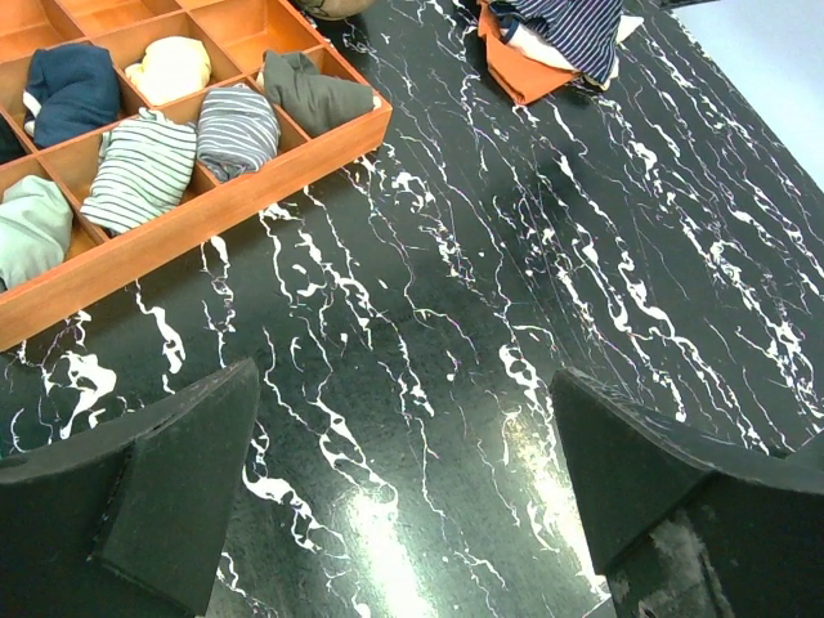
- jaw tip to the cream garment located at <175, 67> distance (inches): 15
